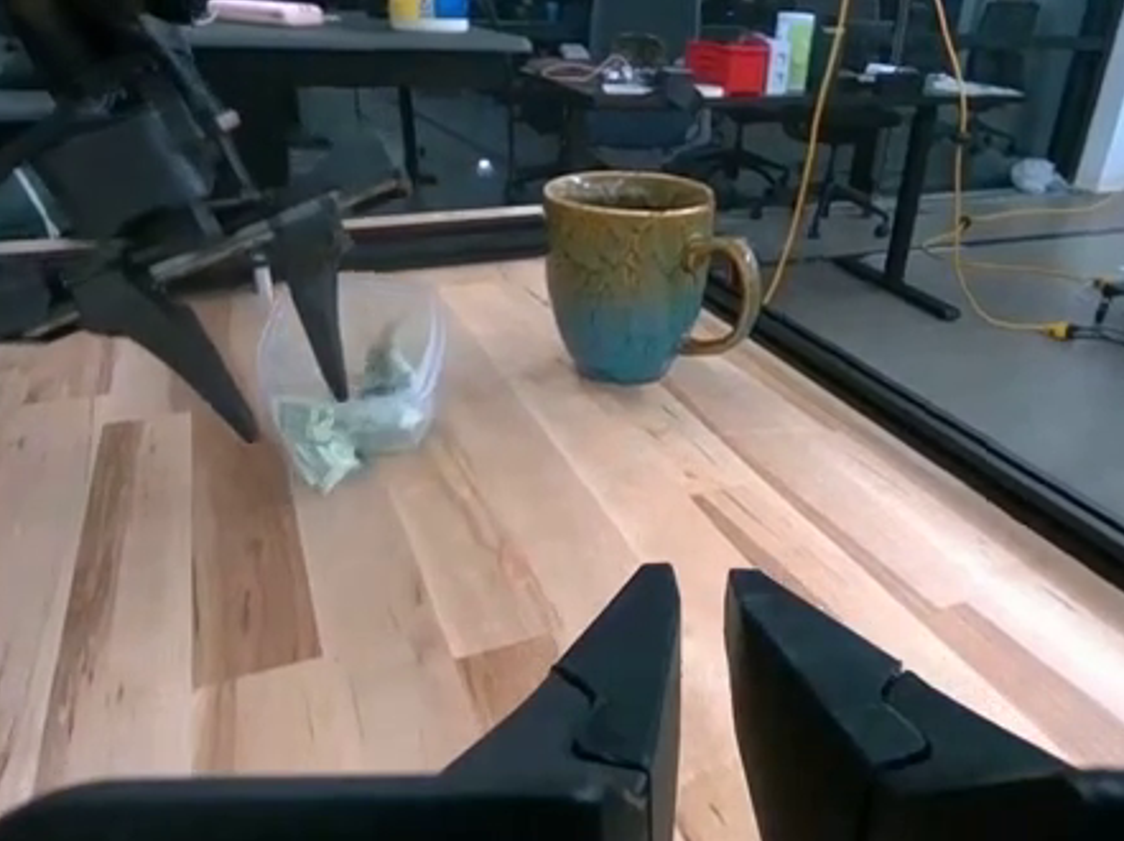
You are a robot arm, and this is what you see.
Width of the cup at (628,220) greater than 0.3 m? Return a boolean.
False
